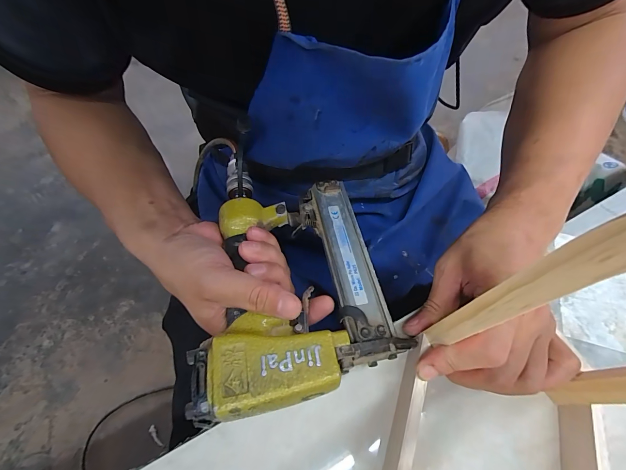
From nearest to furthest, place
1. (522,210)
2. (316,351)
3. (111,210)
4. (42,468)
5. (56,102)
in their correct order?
1. (316,351)
2. (522,210)
3. (111,210)
4. (56,102)
5. (42,468)

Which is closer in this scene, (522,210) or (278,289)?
(278,289)

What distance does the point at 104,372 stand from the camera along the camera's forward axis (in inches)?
34.33

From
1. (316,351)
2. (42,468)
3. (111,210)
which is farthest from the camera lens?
(42,468)

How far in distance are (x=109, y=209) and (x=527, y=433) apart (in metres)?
0.38

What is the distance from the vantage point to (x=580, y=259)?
97mm

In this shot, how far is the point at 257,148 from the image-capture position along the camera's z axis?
329 mm

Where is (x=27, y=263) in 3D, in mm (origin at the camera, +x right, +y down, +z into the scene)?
(-1004, 101, 1054)

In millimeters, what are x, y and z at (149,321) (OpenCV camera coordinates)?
(-519, 273, 952)

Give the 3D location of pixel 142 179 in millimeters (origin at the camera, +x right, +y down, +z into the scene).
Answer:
(-159, -52, 279)

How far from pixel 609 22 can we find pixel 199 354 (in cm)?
42.9

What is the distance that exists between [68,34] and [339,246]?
0.929 feet

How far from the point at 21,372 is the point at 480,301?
4.123 feet

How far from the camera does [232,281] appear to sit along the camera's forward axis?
212 millimetres

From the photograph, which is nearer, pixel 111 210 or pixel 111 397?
pixel 111 210

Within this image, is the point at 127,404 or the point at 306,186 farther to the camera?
the point at 127,404

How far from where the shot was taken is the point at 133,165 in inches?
11.15

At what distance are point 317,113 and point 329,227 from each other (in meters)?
0.10

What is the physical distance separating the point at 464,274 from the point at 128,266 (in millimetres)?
1061

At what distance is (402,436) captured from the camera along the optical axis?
190 mm

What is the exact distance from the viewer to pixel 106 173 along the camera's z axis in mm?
271

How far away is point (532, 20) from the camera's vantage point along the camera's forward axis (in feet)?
1.01

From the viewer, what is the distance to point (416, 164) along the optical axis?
435 mm
